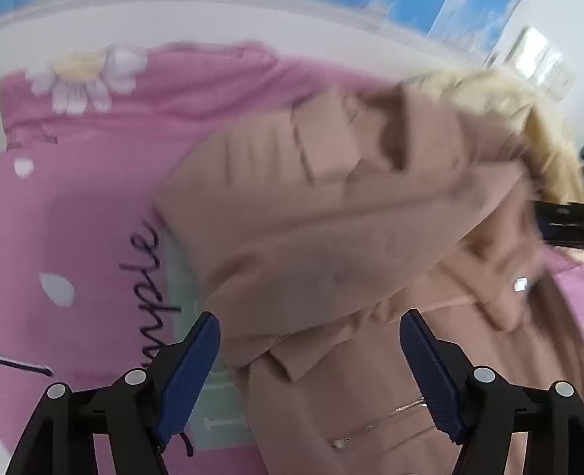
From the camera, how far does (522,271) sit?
23.2 cm

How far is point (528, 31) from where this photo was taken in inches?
11.93

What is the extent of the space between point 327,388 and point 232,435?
67 mm

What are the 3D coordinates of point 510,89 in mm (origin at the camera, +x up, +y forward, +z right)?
(247, 364, 357)

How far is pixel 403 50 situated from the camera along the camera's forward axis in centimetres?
33.8

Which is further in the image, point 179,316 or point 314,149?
point 314,149

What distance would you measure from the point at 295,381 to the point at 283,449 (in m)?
0.041

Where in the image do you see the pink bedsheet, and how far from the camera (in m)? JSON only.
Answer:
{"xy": [79, 225], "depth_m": 0.202}

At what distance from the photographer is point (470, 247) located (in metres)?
0.235

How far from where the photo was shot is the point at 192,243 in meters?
0.202

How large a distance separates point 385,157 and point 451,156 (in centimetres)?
7.7

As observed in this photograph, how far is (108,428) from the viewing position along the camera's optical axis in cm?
5.3

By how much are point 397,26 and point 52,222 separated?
1.442ft

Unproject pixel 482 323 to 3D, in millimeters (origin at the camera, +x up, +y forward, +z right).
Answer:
(-73, 216, 161)

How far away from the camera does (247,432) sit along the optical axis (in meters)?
0.159

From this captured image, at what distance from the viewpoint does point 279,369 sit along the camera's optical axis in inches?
6.46

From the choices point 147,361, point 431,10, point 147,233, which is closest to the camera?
point 147,361

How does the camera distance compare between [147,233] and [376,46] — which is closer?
[147,233]

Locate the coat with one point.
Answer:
[324, 225]
